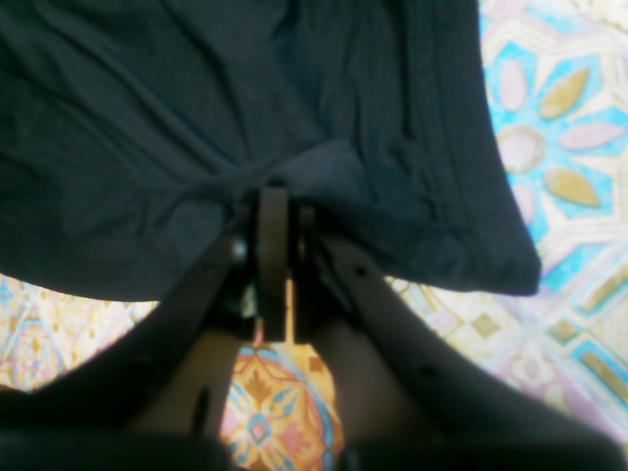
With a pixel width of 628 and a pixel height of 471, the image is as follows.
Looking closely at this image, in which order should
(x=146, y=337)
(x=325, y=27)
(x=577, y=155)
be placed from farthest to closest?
(x=325, y=27) > (x=577, y=155) > (x=146, y=337)

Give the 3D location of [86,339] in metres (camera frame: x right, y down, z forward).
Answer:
(-0.176, 0.080, 0.260)

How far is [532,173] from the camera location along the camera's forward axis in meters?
0.14

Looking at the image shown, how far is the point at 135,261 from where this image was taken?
0.21 meters

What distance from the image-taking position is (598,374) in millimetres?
129

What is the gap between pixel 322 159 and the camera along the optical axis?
0.15m

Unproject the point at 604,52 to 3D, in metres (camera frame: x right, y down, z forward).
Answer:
(0.095, -0.061, 0.127)

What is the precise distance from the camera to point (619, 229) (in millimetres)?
126

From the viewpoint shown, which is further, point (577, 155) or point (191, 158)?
point (191, 158)

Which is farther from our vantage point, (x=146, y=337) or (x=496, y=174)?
(x=496, y=174)

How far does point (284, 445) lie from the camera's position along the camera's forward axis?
0.596 feet

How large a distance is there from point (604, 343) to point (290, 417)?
5.24 inches

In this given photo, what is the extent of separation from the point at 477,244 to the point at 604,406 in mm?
66

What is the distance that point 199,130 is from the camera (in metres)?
0.19

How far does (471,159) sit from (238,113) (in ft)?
0.35

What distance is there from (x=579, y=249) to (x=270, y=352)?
0.455ft

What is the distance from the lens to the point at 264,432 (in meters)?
0.19

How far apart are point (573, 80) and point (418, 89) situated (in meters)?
0.05

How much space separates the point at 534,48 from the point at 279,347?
165mm

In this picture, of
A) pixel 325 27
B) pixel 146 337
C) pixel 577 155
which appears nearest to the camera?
pixel 146 337

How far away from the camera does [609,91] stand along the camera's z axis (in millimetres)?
127

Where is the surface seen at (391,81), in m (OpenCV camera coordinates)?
(0.032, -0.065, 0.156)

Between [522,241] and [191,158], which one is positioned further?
[191,158]
